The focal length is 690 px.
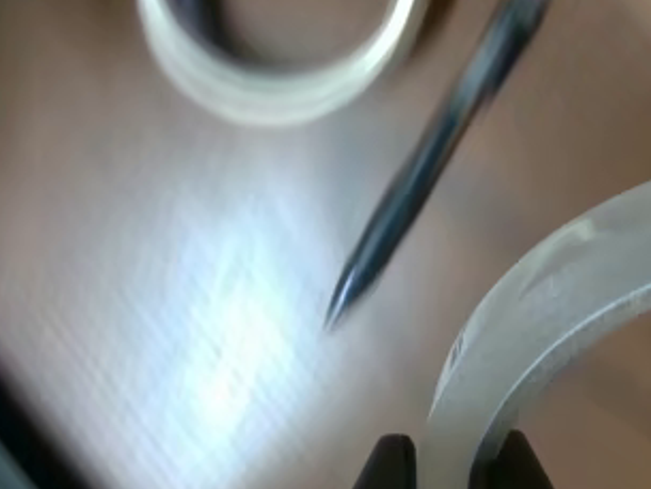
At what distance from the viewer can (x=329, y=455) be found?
0.26 m

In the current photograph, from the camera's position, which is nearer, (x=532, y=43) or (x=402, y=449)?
(x=402, y=449)

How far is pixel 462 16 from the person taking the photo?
21.9cm

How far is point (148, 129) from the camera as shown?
0.840ft

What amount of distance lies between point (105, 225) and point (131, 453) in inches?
3.43

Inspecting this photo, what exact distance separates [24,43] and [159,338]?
0.12m

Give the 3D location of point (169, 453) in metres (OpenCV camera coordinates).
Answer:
(-0.057, 0.078, 0.274)

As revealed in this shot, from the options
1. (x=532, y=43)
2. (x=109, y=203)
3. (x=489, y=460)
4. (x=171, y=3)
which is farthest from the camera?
(x=109, y=203)

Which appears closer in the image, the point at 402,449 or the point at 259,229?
the point at 402,449

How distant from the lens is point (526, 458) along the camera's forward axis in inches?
3.23

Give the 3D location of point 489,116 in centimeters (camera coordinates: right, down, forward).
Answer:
(5.4, -4.2, 22.1)

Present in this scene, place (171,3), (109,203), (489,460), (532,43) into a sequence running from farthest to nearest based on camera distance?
(109,203), (171,3), (532,43), (489,460)

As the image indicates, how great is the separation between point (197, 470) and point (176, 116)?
0.429ft

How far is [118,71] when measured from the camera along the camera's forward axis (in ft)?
0.84

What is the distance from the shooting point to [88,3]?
255 mm

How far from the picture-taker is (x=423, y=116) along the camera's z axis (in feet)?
0.75

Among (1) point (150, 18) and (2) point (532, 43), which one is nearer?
(2) point (532, 43)

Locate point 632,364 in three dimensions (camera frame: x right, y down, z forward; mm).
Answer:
(103, 40, 220)

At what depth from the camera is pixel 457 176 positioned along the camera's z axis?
0.745 ft

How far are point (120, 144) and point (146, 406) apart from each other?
0.10 m

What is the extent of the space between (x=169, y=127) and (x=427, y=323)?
0.371 ft

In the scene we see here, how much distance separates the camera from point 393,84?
229 mm

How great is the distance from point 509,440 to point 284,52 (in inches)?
7.03
